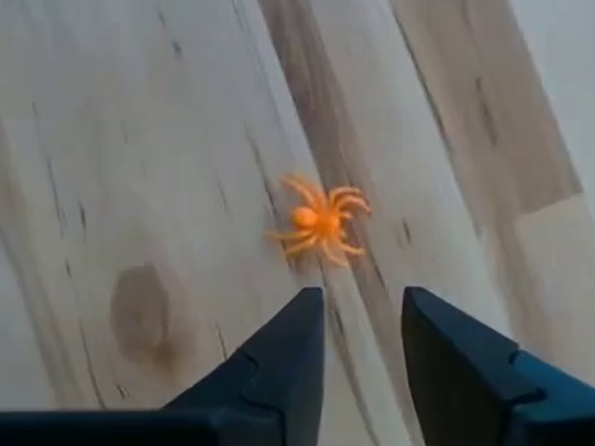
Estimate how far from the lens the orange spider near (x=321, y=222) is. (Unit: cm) 15.7 cm
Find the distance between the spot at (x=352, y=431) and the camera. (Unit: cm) 15.1 cm
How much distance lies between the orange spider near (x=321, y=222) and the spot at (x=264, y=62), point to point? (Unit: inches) 2.2 in
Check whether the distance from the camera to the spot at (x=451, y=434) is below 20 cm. Yes
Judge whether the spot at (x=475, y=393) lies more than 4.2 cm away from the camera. Yes
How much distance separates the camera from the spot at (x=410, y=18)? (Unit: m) 0.171 m
